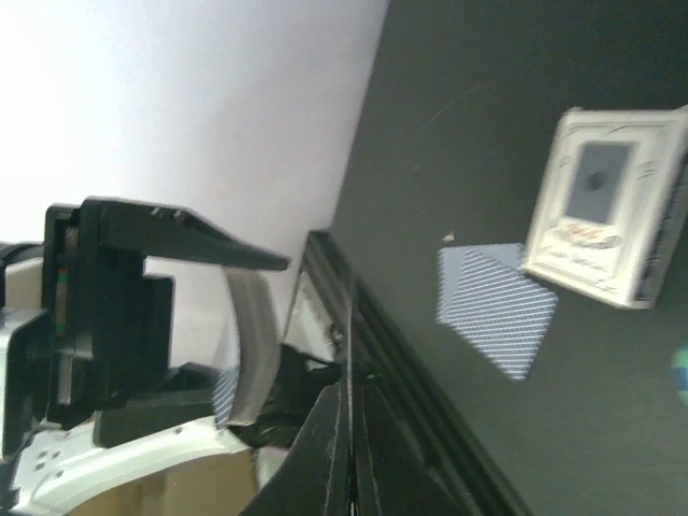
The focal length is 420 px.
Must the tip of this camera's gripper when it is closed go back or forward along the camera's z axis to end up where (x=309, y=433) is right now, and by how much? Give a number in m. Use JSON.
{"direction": "back", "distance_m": 0.028}

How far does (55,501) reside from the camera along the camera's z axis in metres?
0.367

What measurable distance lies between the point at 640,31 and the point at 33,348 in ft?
1.019

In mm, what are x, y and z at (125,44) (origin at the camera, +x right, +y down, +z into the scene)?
(-247, -248, 480)

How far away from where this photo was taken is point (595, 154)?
212mm

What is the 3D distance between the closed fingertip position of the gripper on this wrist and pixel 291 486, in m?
0.043

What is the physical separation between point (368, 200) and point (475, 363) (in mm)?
244

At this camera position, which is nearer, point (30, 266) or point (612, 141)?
point (30, 266)

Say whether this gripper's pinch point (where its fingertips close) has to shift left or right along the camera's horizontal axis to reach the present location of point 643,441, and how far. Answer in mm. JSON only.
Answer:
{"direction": "right", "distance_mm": 142}

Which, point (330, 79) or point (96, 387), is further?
point (330, 79)

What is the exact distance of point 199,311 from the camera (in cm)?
68.0

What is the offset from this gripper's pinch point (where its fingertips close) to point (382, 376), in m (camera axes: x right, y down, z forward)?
(0.040, 0.084, 0.326)

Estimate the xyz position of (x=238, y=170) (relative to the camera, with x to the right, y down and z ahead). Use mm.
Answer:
(-143, -126, 594)

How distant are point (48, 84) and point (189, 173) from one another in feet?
0.595

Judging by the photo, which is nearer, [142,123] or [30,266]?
[30,266]

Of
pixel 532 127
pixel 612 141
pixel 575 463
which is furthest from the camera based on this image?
pixel 532 127

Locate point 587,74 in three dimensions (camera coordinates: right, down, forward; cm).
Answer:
(14.3, -10.6, 23.9)

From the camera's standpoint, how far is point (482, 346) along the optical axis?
11.90 inches

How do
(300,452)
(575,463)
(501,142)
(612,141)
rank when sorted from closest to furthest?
(300,452)
(612,141)
(575,463)
(501,142)

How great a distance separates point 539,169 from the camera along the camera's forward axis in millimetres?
267

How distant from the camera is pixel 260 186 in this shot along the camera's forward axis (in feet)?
2.021

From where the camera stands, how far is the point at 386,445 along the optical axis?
0.063 meters

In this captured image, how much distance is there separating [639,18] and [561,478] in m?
0.252

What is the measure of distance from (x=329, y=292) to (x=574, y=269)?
15.03 inches

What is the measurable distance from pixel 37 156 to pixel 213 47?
253mm

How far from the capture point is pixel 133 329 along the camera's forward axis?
20.5 cm

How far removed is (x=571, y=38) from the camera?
251mm
